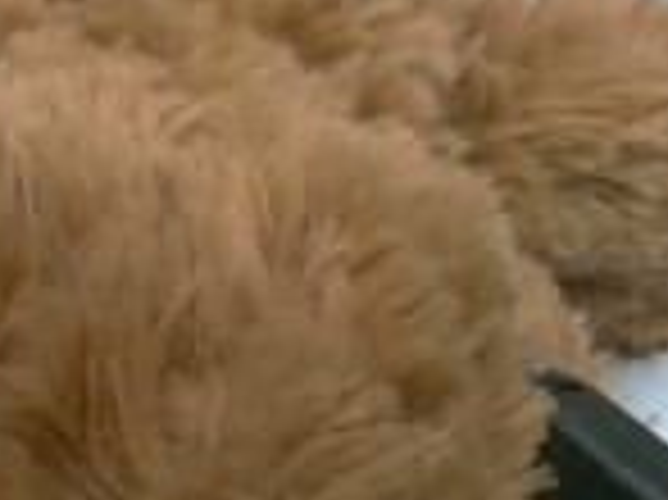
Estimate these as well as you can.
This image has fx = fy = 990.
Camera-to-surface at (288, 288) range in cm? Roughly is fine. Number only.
8
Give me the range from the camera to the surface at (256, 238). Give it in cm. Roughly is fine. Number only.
8
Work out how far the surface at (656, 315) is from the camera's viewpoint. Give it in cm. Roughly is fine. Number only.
20
